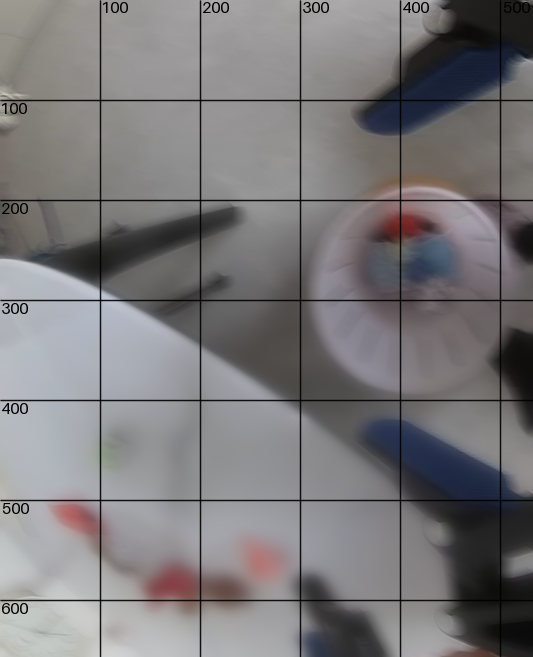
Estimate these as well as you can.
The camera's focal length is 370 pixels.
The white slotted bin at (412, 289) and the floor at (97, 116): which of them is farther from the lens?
The floor is farther.
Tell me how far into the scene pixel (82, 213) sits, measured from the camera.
Estimated at 120.9 centimeters.
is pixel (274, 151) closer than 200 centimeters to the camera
yes
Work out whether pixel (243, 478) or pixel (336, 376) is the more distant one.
Pixel (336, 376) is farther.
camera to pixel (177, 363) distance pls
Roughly 27.2 centimeters from the viewpoint.
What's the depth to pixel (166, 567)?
Estimated at 37.9 centimeters.
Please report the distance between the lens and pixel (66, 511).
The camera is 41.8 centimeters from pixel (66, 511).
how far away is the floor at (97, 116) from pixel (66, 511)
The distance is about 123.4 centimeters.
